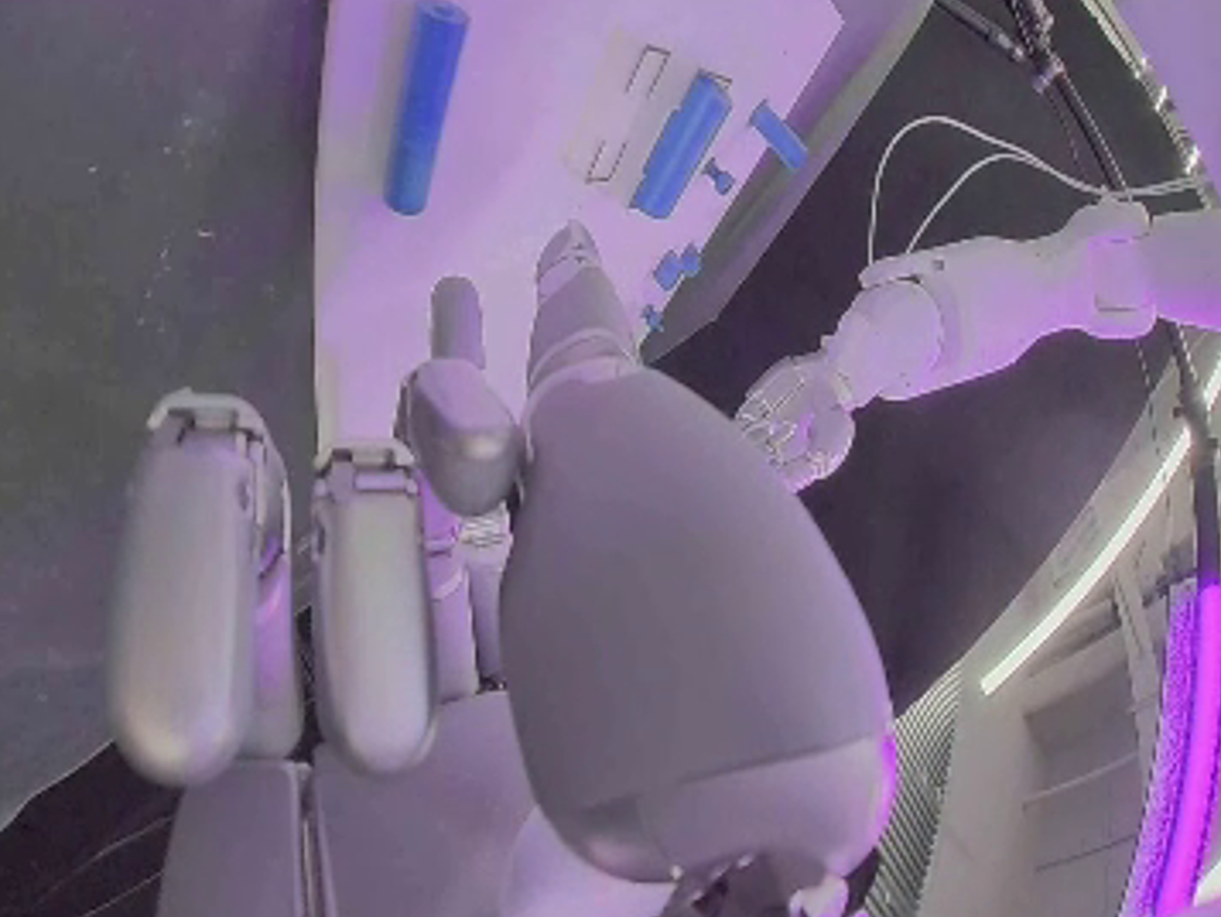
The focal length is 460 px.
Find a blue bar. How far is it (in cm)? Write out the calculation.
Position in the image: (689, 131)
Edge pixels: (643, 213), (717, 82)
Apparent size = √((717 − 643)² + (213 − 82)²) = 150 px
Real size ≈ 6.2 cm
Depth = focal length × real size ÷ apparent size = 460 × 6.2 ÷ 150 = 19.0 cm
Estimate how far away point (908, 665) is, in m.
0.820
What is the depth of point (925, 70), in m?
0.495
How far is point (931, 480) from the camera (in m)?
0.731
